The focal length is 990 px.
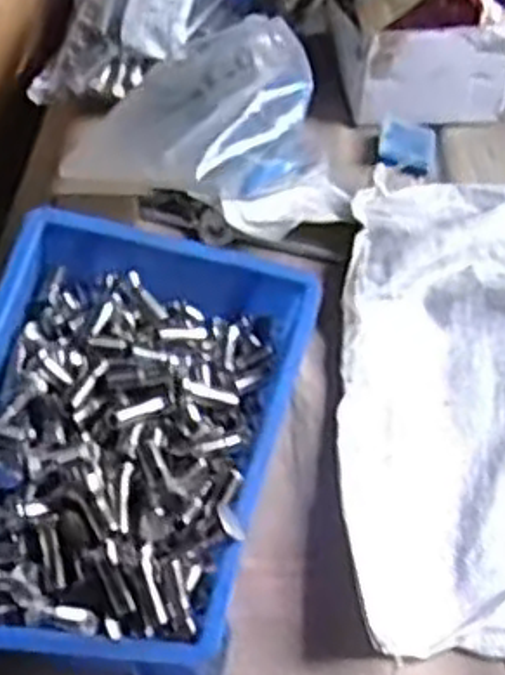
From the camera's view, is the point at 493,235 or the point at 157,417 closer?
the point at 157,417

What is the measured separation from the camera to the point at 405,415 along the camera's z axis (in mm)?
612

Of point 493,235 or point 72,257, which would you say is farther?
point 493,235

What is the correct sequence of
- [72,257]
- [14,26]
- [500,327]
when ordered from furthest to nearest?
[14,26], [500,327], [72,257]

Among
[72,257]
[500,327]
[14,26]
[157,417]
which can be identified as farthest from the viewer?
[14,26]

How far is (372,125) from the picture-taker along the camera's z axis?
0.794 m

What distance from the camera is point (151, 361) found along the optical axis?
0.529 metres

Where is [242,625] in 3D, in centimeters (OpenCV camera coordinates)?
(-0.5, 15.4, 52.4)

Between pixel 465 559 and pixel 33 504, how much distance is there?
24.1 centimetres

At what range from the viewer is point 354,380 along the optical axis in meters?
0.615

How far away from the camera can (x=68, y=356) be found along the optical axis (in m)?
0.546

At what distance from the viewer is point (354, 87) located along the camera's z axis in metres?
0.792

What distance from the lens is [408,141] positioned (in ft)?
2.539

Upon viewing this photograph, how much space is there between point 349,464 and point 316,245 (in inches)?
6.97

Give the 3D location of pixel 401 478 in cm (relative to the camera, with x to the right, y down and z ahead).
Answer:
(8.8, 8.3, 58.0)

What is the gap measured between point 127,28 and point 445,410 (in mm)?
397

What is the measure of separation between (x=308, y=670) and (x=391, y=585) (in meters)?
0.064

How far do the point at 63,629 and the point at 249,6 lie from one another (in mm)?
571

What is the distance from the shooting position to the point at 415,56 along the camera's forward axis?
0.775 m

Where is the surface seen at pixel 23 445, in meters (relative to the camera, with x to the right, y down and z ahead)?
(-0.116, 0.055, 0.509)

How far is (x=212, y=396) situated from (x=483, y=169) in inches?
13.84

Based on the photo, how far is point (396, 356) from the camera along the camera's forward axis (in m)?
0.639

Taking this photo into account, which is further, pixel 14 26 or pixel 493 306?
pixel 14 26
